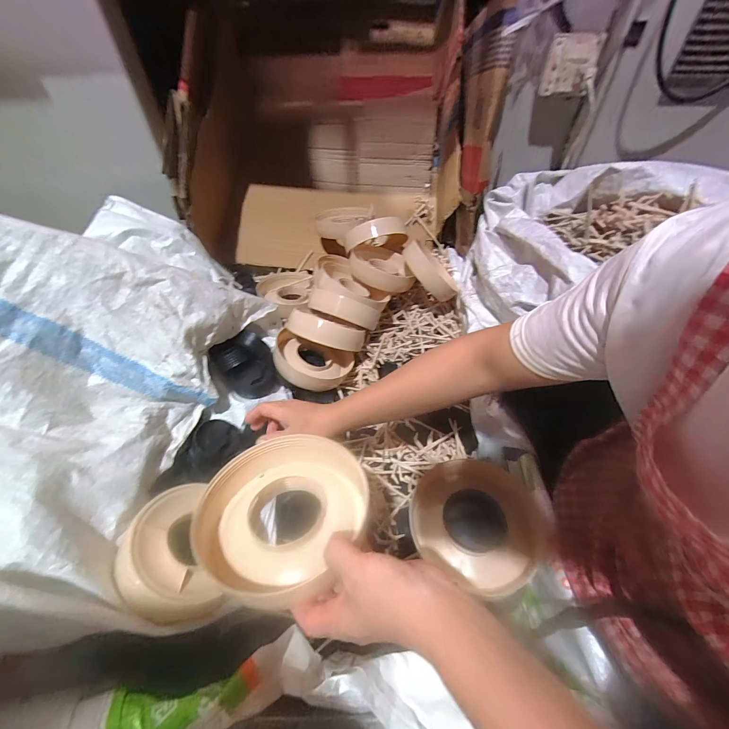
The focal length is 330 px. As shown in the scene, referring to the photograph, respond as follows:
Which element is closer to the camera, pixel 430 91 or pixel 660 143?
pixel 660 143

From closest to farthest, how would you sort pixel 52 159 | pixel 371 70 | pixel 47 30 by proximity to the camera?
1. pixel 47 30
2. pixel 52 159
3. pixel 371 70

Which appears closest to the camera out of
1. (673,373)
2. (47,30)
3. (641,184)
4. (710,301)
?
(710,301)

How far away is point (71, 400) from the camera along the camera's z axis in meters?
0.45

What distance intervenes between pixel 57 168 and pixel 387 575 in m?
1.21

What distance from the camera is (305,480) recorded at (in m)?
0.35

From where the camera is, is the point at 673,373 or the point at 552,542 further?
the point at 552,542

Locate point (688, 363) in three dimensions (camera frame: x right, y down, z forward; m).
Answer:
(0.214, -0.001, 0.219)

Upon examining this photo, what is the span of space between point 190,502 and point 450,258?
781 millimetres

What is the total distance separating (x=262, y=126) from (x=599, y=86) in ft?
2.82

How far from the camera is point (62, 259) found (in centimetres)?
45.1

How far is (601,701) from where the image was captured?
0.34 m

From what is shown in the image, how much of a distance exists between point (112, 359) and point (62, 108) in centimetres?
72.1

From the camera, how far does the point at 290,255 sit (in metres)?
0.93

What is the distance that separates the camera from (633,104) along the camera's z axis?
58.8 cm

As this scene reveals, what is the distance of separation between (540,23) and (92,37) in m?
0.86

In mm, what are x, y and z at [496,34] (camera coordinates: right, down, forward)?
(232, -580, 582)

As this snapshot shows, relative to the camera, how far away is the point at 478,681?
194 millimetres

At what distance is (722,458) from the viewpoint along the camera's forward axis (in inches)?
8.20

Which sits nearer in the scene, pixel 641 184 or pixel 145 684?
pixel 145 684

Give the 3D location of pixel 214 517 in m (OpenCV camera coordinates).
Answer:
(-0.143, 0.146, 0.317)

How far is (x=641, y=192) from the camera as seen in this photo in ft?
1.91

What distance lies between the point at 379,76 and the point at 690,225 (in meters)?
1.07
